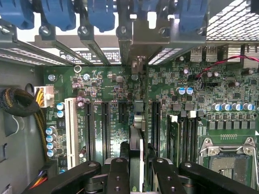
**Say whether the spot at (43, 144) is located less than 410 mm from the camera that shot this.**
Yes

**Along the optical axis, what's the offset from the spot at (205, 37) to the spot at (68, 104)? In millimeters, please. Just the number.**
98

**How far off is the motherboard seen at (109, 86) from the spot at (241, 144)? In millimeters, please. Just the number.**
184

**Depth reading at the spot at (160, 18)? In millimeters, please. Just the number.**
82

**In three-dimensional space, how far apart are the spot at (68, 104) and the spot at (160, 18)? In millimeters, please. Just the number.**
142

